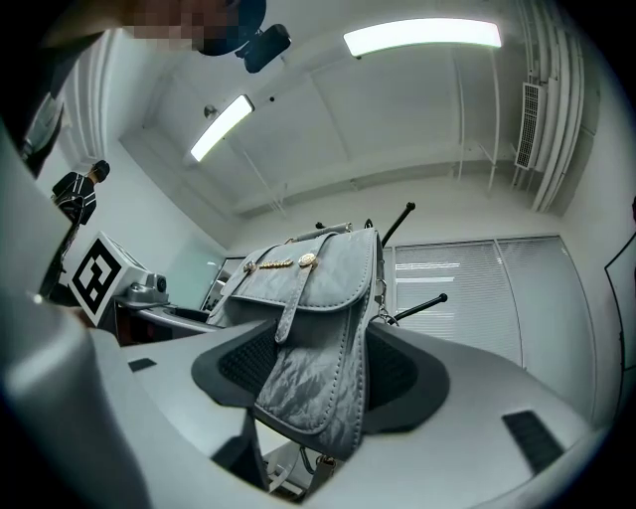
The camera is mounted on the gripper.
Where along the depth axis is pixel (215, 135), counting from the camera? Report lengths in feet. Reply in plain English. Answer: Somewhere near 4.1 ft.
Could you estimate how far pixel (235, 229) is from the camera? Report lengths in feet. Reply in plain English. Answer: That's 10.4 ft.
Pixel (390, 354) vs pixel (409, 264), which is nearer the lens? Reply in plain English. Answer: I'd say pixel (390, 354).
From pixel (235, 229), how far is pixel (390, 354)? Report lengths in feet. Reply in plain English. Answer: roughly 12.2 ft
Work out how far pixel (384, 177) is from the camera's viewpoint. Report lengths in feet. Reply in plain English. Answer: Looks like 6.6 ft.
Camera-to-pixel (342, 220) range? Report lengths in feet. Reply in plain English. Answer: It's roughly 6.8 ft from the lens.
